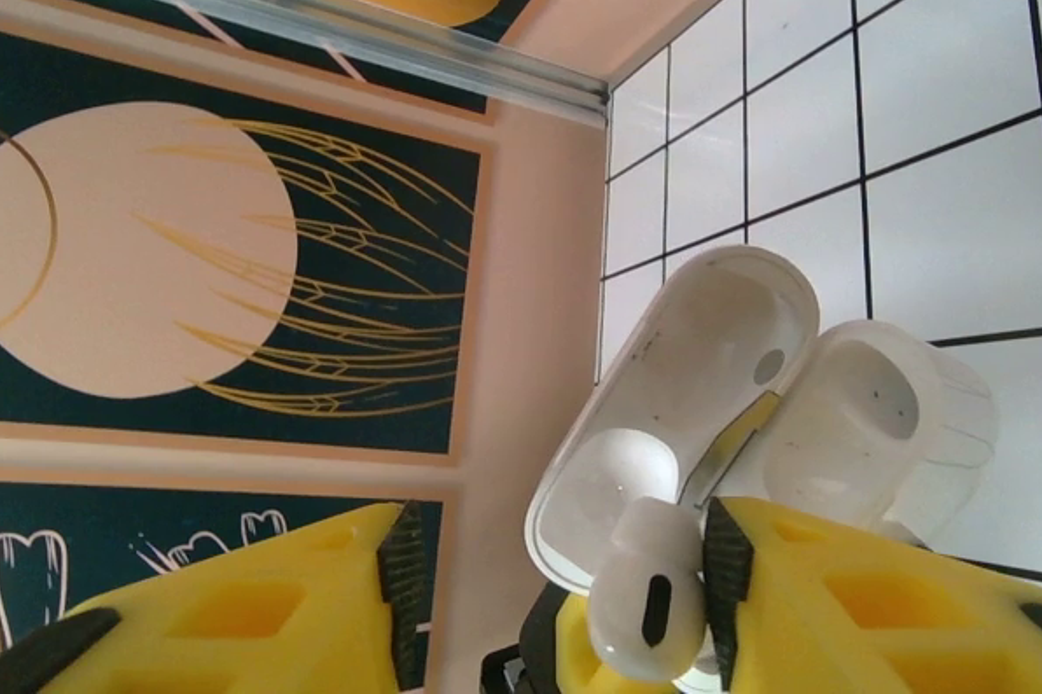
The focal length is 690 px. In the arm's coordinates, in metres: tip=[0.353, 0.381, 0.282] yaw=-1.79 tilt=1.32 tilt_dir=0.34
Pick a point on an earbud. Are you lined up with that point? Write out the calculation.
Earbud: at (647, 589)
Spot straight below the gripper: right of the picture
Error right in the picture ≈ -0.006 m
Error up in the picture ≈ -0.006 m
Picture right, in the arm's axes = (cos(yaw), sin(yaw)) = (cos(-1.79), sin(-1.79)) = (-0.217, -0.976)
Picture up, in the arm's axes = (-sin(yaw), cos(yaw)) = (0.976, -0.217)
Move = error right × picture right + error up × picture up = -0.006 × (-0.217, -0.976) + (-0.006) × (0.976, -0.217) = (-0.005, 0.007) m
Goal = tip + move = (0.353, 0.381) + (-0.005, 0.007) = (0.348, 0.388) m
Distance to move = √((-0.005)² + 0.007²) = 0.009 m
Lined up (within 0.02 m)? 0.009 < 0.02, so yes
